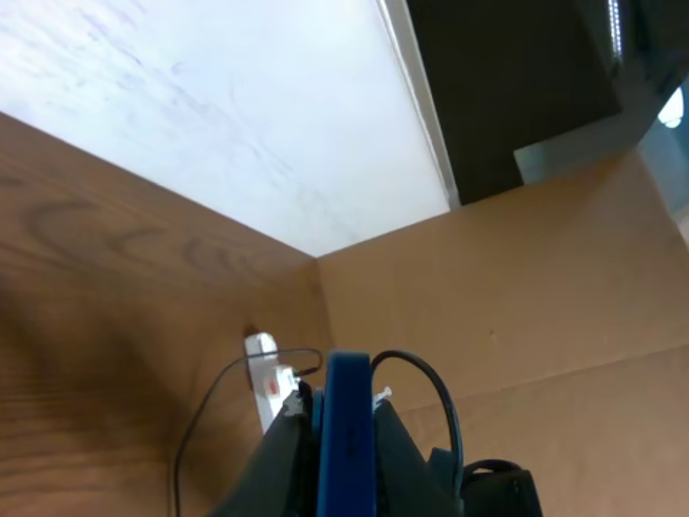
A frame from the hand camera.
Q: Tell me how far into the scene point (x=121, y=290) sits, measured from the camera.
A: 513 mm
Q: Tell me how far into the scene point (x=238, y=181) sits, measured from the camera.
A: 701 mm
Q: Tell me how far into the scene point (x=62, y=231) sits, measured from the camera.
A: 459 mm
